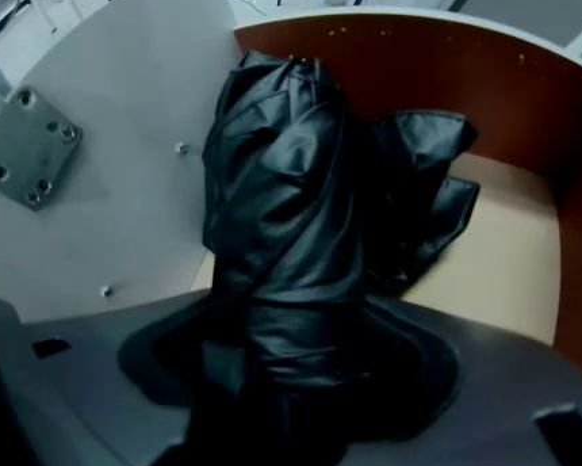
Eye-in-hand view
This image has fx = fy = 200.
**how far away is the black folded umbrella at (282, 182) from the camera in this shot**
8.6 cm

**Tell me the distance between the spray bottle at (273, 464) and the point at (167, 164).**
can't see any spray bottle

